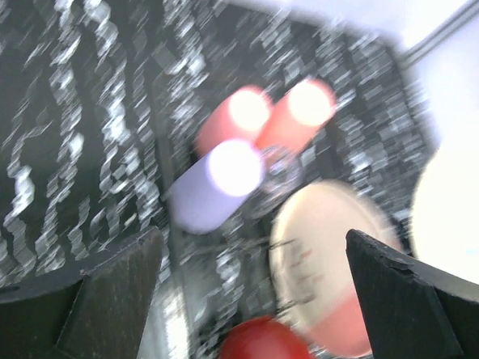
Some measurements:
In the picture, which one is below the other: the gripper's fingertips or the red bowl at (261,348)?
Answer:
The red bowl at (261,348).
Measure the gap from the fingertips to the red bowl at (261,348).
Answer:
22.5 cm.
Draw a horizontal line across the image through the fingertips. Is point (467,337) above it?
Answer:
No.
